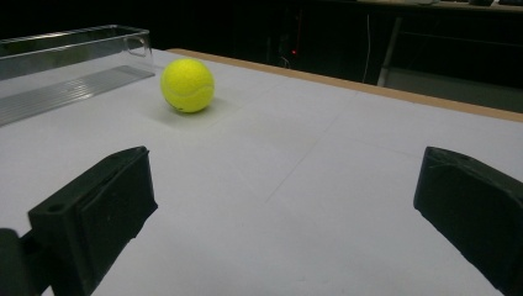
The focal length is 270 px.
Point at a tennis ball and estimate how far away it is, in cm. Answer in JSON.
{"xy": [185, 79], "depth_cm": 31.1}
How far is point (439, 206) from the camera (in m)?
0.09
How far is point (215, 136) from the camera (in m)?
0.30
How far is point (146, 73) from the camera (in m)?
0.45
